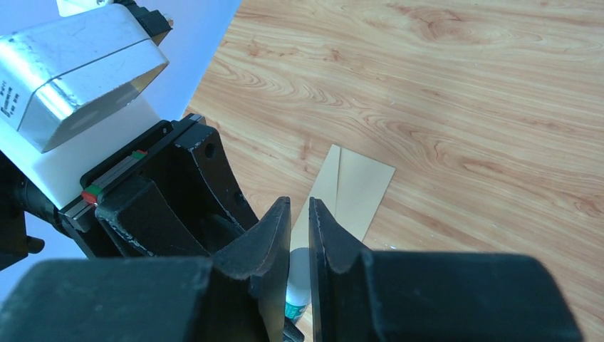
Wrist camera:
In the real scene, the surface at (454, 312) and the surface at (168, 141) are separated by 13.7 centimetres, point to point.
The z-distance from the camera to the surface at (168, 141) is 14.1 centimetres.
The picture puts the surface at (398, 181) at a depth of 44.7 centimetres.
